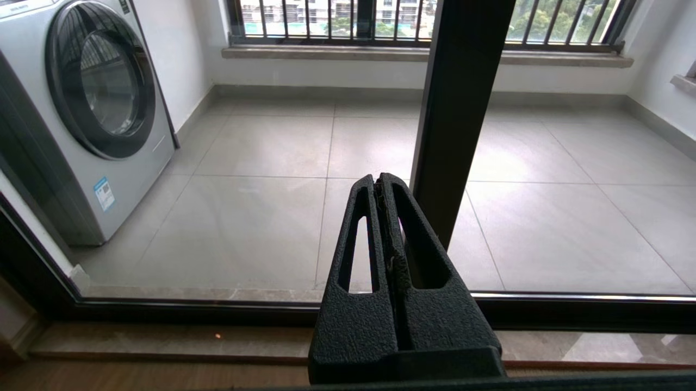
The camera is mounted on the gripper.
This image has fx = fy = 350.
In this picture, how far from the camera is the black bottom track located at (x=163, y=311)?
919 millimeters.
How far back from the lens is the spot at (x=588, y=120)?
Roughly 1869 millimeters from the viewpoint.
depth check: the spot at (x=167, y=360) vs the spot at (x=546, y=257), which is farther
Looks like the spot at (x=546, y=257).
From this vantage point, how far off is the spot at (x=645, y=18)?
1826 millimeters from the camera.
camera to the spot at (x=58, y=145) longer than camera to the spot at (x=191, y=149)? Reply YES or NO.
NO
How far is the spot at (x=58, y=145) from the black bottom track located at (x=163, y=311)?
My estimate is 519 millimeters.
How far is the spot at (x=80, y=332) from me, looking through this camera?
Estimated at 910 millimeters.
